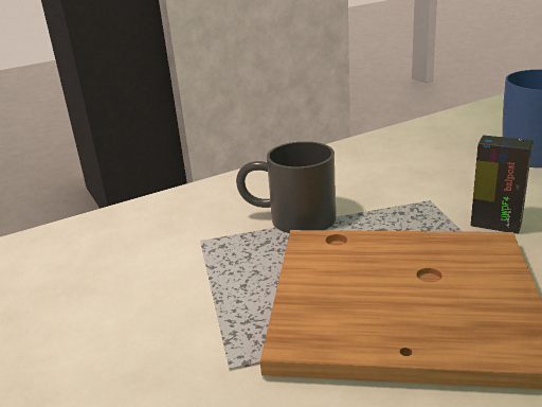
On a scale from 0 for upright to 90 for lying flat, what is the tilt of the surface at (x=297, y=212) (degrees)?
0

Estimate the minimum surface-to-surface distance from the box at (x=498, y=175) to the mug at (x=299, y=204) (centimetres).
14

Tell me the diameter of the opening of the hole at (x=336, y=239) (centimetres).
2

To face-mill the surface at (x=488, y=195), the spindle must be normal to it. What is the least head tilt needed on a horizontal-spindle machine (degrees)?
0

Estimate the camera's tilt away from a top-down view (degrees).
63

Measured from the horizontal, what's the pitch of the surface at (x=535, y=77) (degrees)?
89

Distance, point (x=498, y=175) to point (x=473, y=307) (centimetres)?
17

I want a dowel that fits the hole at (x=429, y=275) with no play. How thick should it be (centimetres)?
2

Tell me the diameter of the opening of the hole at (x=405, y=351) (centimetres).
1

